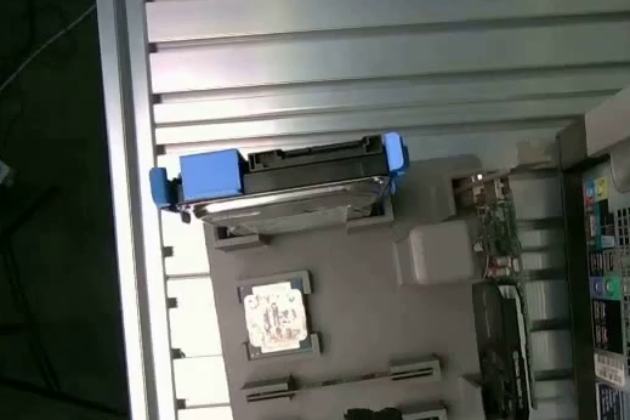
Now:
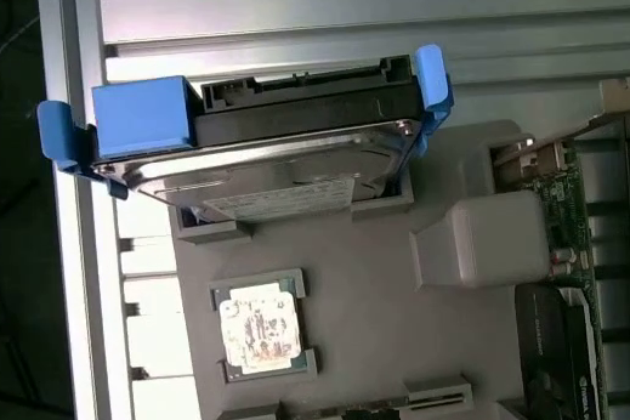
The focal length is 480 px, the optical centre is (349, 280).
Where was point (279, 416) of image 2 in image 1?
[290, 386]
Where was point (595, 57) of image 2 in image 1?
[540, 103]
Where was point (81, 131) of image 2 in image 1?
[170, 183]
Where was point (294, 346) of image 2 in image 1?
[302, 331]
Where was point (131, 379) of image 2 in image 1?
[172, 358]
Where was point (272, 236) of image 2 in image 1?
[285, 245]
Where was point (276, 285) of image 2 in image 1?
[288, 284]
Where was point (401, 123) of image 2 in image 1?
[376, 178]
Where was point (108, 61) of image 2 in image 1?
[155, 106]
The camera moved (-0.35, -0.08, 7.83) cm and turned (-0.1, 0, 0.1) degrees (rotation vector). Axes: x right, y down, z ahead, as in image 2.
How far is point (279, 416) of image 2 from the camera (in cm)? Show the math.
In image 1: (290, 386)
Lens distortion: small
Corrected for the turn = (290, 386) rotated by (0.1, 0, -0.1) degrees = (290, 385)
Shift in y = 385 − 416 = -31 px
Pixels from centre = 385 − 280 = 105 px
Depth = (focal length × move down − pixels from centre × move ahead) / shift = (480 × (-0.08) − 105 × 7.83) / (-31) = (-38.4 − 822.15) / (-31) = -860.55 / (-31) = 27.8 cm
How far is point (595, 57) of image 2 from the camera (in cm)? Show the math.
In image 1: (540, 103)
Lens distortion: small
Corrected for the turn = (540, 103) rotated by (0.1, 0, -0.1) degrees = (540, 102)
Shift in x = 540 − 595 = -55 px
Pixels from centre = 540 − 349 = 191 px
Depth = (focal length × move right − pixels from centre × move ahead) / shift = (480 × (-0.35) − 191 × 7.83) / (-55) = (-168 − 1495.53) / (-55) = -1663.53 / (-55) = 30.2 cm
